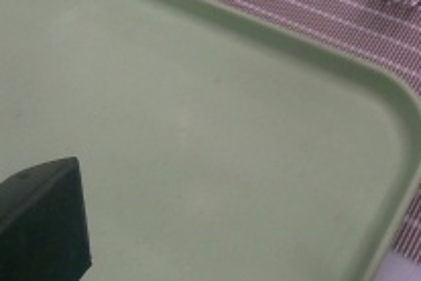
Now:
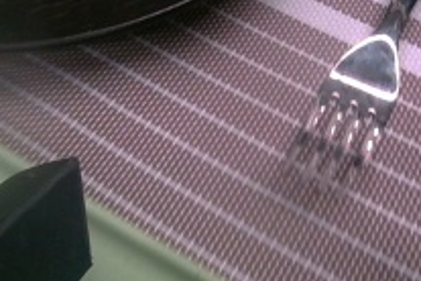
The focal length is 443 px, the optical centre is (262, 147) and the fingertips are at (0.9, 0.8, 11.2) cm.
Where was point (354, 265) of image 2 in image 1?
[413, 60]
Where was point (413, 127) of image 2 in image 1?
out of view
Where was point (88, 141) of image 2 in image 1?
[241, 4]
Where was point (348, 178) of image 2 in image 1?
[407, 17]
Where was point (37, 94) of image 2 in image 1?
out of view
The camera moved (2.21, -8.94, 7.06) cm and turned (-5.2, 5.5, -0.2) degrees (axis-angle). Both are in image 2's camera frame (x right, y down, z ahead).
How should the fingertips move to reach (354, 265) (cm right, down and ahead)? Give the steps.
Match in image 1: (413, 60)
Lens distortion: small
With the camera's turn undone = (413, 60) rotated by (5.2, -5.5, 0.2) degrees = (370, 21)
Parallax in y = 21 - 265 = -244 px
Pixels from centre = 21 - 147 = -126 px
Depth = (focal length · move down - pixels from centre · move ahead) / parallax = (443 · (-8.94) - (-126) · 7.06) / (-244) = (-3960.42 - (-889.56)) / (-244) = -3070.86 / (-244) = 12.6 cm
Right of the camera = (x - centre x) · depth / focal length = (354 - 262) · 12.6 / 443 = 2.6 cm
Down from the camera = (y - centre y) · depth / focal length = (265 - 147) · 12.6 / 443 = 3.4 cm
From the fingertips = (right, down, depth) - fingertips = (2.6, 3.4, 12.6) - (0.9, 0.8, 11.2) = (1.7, 2.6, 1.4) cm
Would closing now pinch that exact spot? no
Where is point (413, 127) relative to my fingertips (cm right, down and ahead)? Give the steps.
Match in image 1: out of view, so can't triangulate
Estimated depth ≈ 14.3 cm
Right of the camera = (x - centre x) · depth / focal length = (413 - 262) · 14.3 / 443 = 4.9 cm
Down from the camera = (y - centre y) · depth / focal length = (127 - 147) · 14.3 / 443 = -0.6 cm
From the fingertips = (right, down, depth) - fingertips = (4.9, -0.6, 14.3) - (0.9, 0.8, 11.2) = (4.0, -1.4, 3.1) cm
Would closing now pinch that exact spot? no
